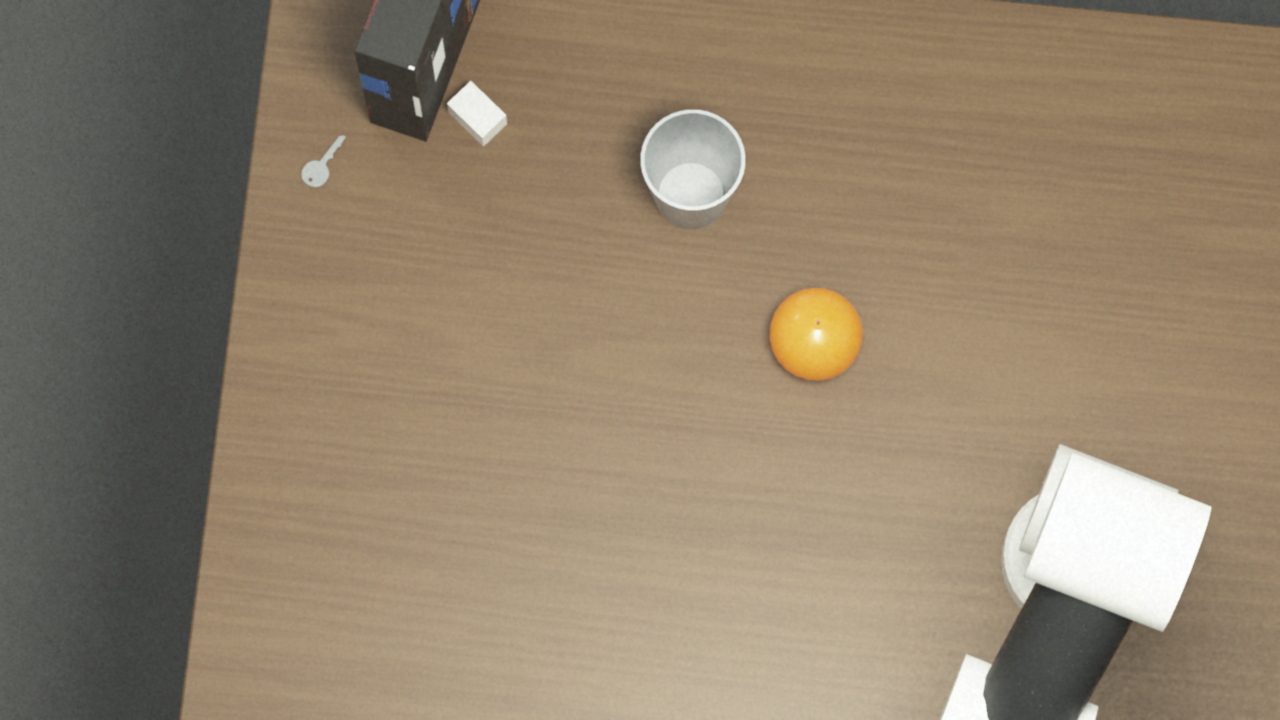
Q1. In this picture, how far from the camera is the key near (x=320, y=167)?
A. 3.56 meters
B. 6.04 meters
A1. A

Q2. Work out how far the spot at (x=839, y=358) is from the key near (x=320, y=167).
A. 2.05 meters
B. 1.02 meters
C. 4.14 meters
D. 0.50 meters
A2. D

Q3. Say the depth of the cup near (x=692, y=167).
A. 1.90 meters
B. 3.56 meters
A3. B

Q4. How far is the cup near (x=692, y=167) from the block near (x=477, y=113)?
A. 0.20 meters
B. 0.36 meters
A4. A

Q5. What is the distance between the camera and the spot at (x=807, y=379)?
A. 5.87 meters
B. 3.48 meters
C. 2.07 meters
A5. B

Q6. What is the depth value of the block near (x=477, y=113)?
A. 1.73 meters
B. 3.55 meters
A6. B

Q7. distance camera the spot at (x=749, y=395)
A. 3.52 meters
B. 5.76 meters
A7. A

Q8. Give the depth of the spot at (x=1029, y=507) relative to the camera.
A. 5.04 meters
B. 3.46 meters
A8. B

